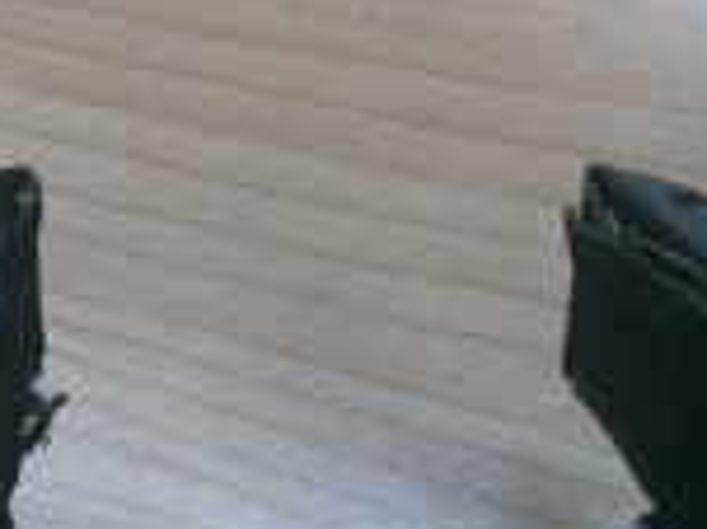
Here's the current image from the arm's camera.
Operator: Is the gap between the camera and pixel [180, 311] smaller than 30 cm?
(a) Yes
(b) No
Robot: a
Operator: Is the gap between the camera and pixel [526, 142] smaller than 20 cm?
(a) No
(b) Yes
Robot: b
Operator: Is the gap between the camera and pixel [7, 414] smaller than 20 cm?
(a) No
(b) Yes
Robot: b
